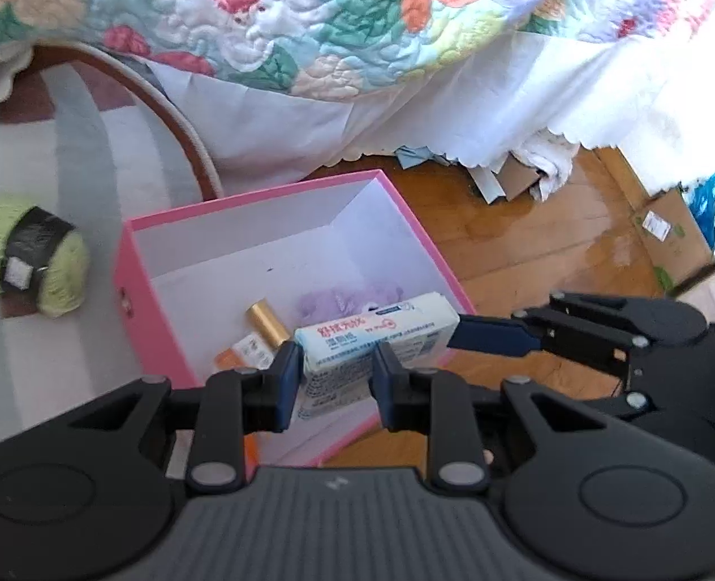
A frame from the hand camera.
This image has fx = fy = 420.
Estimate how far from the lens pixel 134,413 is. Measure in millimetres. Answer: Close to 76 mm.
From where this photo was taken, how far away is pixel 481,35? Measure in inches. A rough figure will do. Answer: Close to 13 in.
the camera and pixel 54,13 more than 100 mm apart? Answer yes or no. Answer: Yes.
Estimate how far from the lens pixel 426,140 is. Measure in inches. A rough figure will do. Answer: Close to 24 in.
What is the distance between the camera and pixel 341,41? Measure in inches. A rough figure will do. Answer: Close to 12 in.
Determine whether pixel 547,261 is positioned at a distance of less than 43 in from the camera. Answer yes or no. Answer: Yes.
